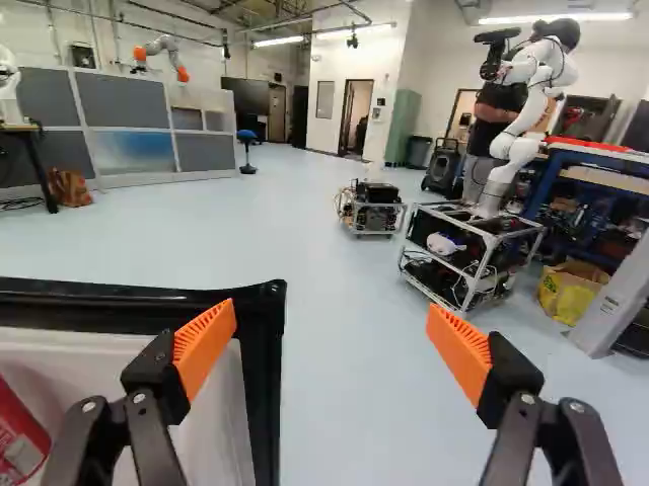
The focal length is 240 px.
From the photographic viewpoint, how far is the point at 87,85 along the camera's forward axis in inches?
90.17

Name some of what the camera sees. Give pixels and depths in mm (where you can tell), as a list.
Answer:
- framed cart (473, 269): 1278 mm
- can (17, 437)

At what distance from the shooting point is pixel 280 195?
3196 mm

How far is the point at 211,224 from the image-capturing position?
86.57 inches

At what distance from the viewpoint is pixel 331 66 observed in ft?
22.682

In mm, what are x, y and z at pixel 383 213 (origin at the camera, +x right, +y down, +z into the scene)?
(460, -366, 2254)

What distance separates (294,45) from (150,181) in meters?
8.163

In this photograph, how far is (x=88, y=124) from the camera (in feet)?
7.891

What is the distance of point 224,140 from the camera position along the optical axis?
3.543 metres

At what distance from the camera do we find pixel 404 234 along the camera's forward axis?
246.6 centimetres

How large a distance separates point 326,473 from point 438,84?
8056 mm

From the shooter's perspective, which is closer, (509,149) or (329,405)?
(329,405)

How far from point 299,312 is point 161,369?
124.0cm

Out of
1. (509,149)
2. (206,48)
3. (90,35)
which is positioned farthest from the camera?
(206,48)

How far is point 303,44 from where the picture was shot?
7.881 meters

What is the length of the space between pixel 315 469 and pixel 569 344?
1.471 m

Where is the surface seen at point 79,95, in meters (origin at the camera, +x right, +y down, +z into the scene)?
(-2.493, -1.538, 2.269)

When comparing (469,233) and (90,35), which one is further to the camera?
(90,35)
